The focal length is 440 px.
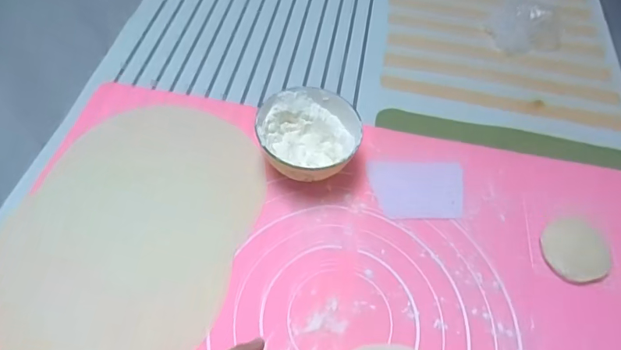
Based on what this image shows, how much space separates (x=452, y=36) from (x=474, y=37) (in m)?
0.034

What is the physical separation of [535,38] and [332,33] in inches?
12.36

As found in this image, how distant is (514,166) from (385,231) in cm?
18.4

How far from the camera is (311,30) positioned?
0.680 metres

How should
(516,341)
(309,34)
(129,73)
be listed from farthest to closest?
1. (309,34)
2. (129,73)
3. (516,341)

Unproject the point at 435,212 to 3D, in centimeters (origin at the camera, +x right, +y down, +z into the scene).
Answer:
(14.4, 4.3, 50.8)

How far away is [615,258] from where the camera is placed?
478 mm

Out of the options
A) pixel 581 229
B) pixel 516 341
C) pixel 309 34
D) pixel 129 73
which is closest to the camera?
pixel 516 341

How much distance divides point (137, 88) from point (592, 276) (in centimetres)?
58.4

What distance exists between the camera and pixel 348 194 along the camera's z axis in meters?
0.511

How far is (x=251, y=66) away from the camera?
629 mm

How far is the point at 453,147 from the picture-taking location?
0.547 m

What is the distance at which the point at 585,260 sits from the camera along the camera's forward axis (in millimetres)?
470

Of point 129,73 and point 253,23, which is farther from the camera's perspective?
point 253,23

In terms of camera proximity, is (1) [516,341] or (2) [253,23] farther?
(2) [253,23]

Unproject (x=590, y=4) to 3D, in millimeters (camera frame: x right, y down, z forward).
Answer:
(465, -284, 737)

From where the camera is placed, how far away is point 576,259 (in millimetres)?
470

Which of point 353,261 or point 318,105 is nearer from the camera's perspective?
point 353,261

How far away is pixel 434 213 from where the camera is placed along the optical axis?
1.668 ft

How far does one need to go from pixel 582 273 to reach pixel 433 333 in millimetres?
176

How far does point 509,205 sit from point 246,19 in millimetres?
462

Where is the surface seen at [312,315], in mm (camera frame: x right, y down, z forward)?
(2, 136, 429)

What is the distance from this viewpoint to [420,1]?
0.748 meters
